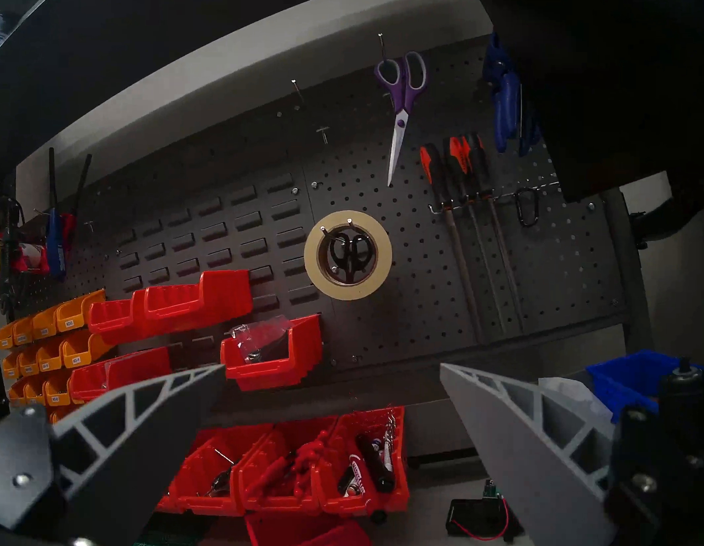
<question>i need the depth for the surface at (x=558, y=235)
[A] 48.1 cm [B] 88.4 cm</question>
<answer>A</answer>
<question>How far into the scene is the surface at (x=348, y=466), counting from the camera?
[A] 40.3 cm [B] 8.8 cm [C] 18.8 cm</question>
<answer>A</answer>
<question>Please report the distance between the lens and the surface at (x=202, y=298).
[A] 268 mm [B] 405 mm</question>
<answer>B</answer>
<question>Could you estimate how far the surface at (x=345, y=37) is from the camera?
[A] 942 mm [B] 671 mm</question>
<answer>B</answer>
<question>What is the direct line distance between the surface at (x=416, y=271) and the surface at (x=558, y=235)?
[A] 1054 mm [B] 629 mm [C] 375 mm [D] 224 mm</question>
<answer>D</answer>
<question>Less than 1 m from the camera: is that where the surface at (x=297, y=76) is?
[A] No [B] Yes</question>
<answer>B</answer>
